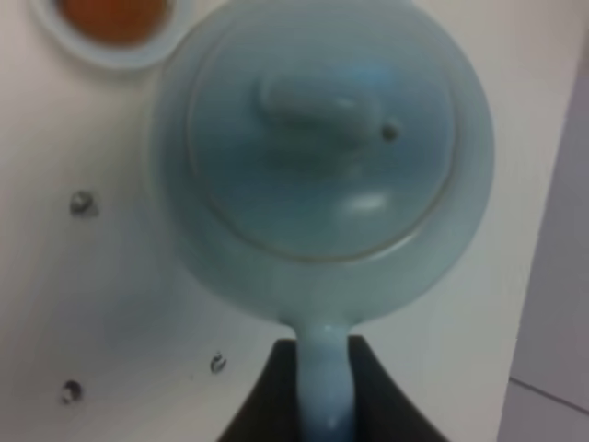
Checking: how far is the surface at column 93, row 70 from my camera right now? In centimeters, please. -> Depth: 22.6 centimeters.
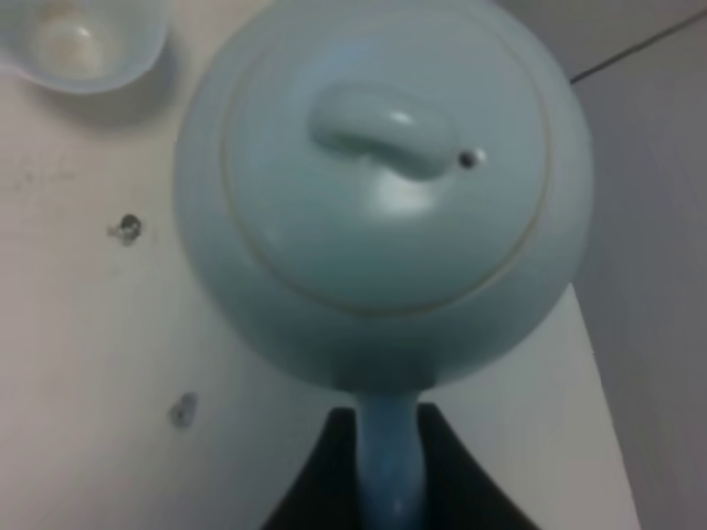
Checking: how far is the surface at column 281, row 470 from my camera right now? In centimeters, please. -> Depth: 25.2 centimeters.
